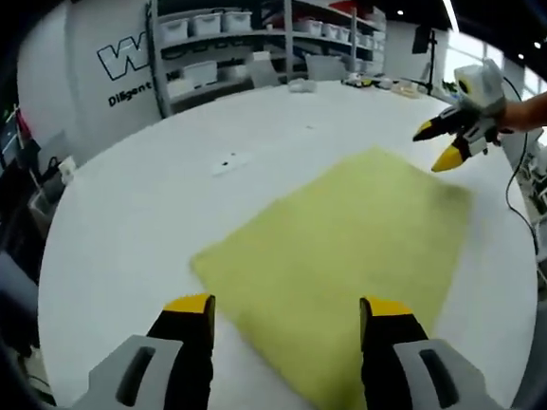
- depth order point column 394, row 236 vs point column 152, row 74 - farther: point column 152, row 74
- depth order point column 419, row 300 vs point column 165, row 156 - farther: point column 165, row 156
- depth order point column 383, row 62 vs point column 386, row 86 - farther: point column 383, row 62
